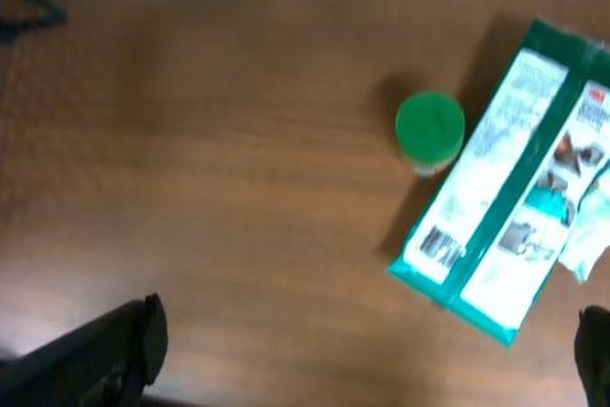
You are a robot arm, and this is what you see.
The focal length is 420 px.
The lateral move that lines the hand up with the long green packet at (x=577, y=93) is 20.8 cm right.
The lateral move that lines the hand up with the green-lidded jar is 6.5 cm right.
The forward offset of the long green packet from the gripper's fingertips along the gripper's pointing direction is 32.6 cm.
